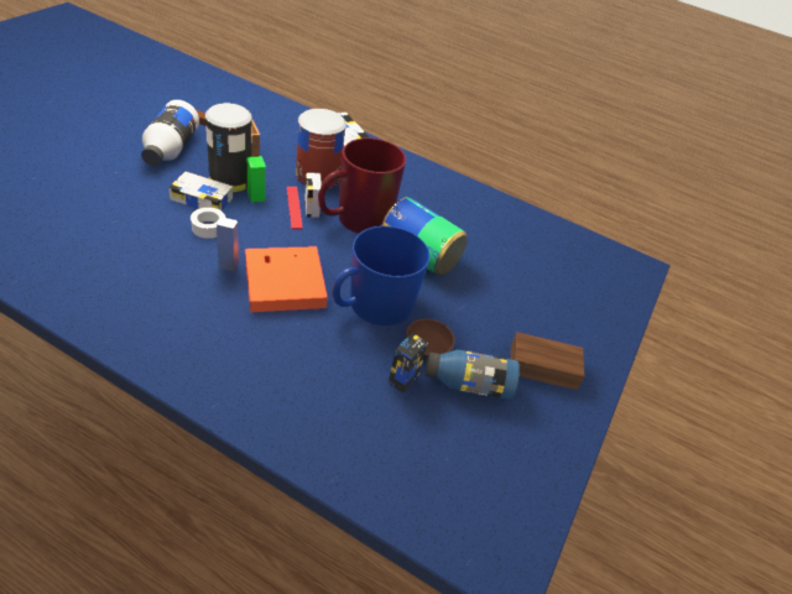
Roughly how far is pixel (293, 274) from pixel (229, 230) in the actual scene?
~10.2cm
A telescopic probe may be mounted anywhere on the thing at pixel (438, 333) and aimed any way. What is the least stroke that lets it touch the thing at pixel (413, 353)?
~2.4cm
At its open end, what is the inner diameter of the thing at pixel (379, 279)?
~9.6cm
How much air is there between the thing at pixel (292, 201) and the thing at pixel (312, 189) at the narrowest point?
~0.8cm
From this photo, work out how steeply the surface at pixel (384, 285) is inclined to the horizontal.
~87°
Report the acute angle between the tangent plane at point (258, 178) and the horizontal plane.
~90°
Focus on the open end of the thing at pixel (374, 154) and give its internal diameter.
~8.8cm
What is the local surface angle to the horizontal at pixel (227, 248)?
~90°
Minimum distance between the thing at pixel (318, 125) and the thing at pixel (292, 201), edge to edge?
~1.1cm
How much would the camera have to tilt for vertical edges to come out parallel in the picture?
~43°
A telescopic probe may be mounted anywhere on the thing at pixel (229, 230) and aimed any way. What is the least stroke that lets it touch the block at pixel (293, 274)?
~1.0cm
